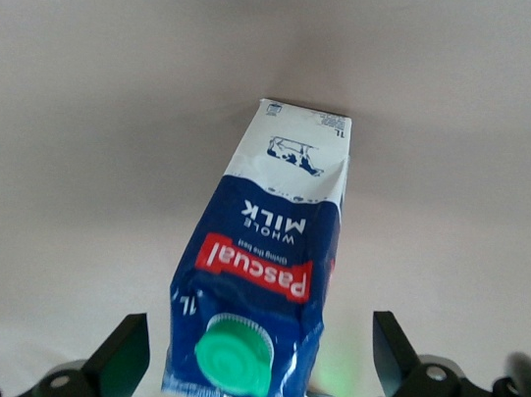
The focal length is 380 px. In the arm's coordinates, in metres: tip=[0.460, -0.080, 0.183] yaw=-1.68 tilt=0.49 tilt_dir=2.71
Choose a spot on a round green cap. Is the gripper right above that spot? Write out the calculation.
Round green cap: at (235, 350)
Spot straight below the gripper: (261, 318)
Gap right in the image ≈ -0.009 m
Gap up in the image ≈ -0.005 m
Image right, in the arm's axes = (cos(yaw), sin(yaw)) = (cos(-1.68), sin(-1.68)) = (-0.109, -0.994)
Image up, in the arm's axes = (-sin(yaw), cos(yaw)) = (0.994, -0.109)
Move = gap right × image right + gap up × image up = -0.009 × (-0.109, -0.994) + (-0.005) × (0.994, -0.109) = (-0.004, 0.009) m
Target = tip + move = (0.460, -0.080) + (-0.004, 0.009) = (0.456, -0.071) m
Length of the move = √((-0.004)² + 0.009²) = 0.010 m
Lined up (within 0.02 m)? 0.010 < 0.02, so yes
